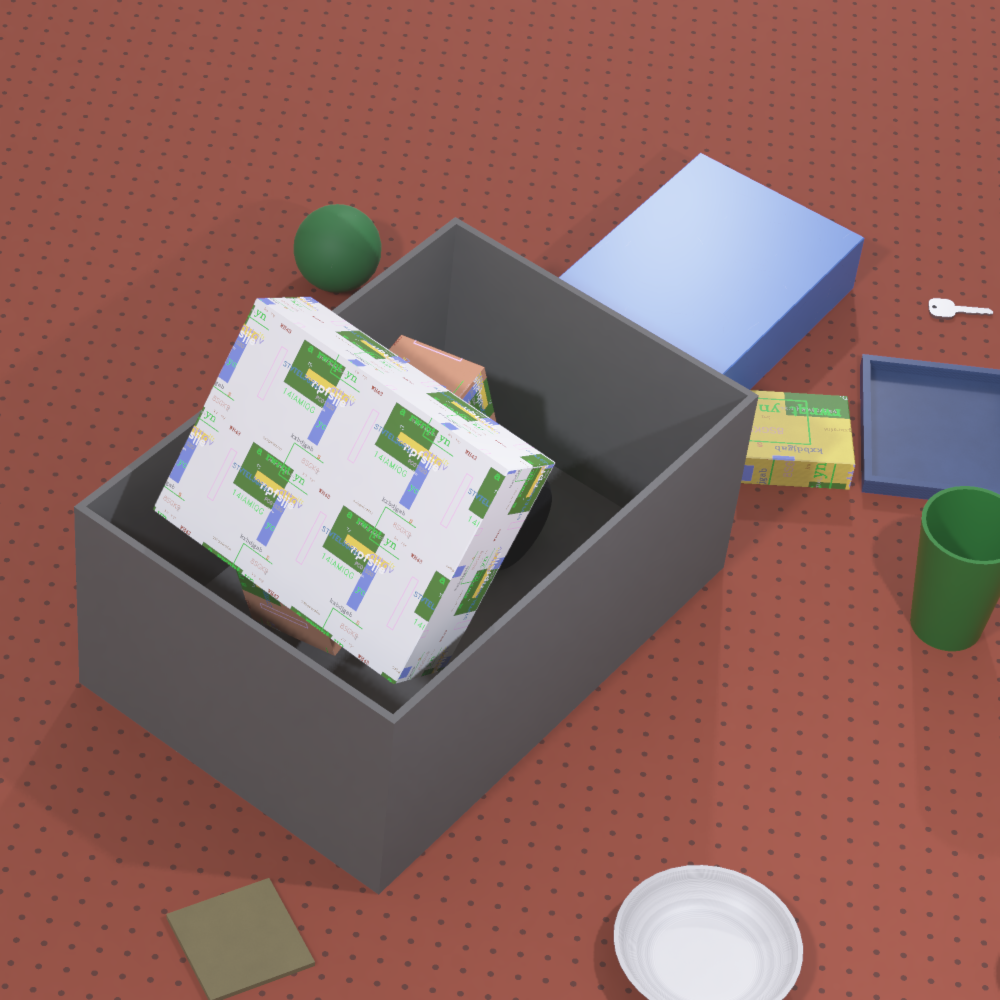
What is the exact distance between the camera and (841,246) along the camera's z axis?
2.26 meters

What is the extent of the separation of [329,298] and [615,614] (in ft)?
1.39

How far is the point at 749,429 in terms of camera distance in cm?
199.3

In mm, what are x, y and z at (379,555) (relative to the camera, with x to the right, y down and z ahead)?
(-73, 34, 1797)

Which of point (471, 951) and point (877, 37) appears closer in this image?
point (471, 951)

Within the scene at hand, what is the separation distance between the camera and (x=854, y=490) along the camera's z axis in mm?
2160

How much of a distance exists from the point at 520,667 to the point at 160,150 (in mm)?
679

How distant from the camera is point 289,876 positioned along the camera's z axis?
188.0cm

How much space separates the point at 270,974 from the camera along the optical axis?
1822 mm

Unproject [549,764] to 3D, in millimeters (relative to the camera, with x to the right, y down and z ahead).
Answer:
(33, 175, 1960)

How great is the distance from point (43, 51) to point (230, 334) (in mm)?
367

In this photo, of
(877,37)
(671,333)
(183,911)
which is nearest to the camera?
(183,911)

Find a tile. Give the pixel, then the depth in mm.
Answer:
(240, 940), 1838 mm

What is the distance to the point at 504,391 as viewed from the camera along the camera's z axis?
2.14 meters

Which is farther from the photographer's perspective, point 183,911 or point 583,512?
point 583,512

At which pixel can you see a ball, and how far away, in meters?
[337, 248], 2.212 meters

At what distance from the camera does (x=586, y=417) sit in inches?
82.43

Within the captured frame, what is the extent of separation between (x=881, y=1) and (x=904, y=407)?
20.05 inches

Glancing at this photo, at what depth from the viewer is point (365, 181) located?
2.35m
